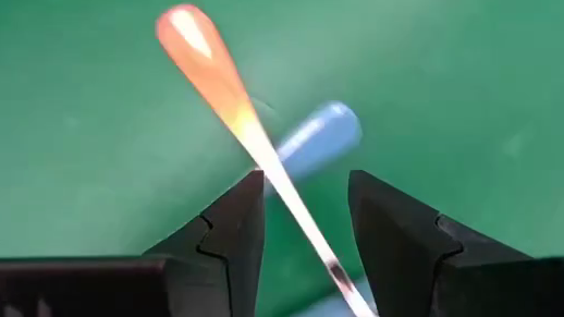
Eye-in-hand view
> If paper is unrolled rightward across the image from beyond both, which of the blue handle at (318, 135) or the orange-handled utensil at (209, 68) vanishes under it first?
The orange-handled utensil
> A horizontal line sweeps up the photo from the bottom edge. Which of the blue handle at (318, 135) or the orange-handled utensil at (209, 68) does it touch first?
The blue handle
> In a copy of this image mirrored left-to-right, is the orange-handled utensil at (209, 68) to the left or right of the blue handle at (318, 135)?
Right
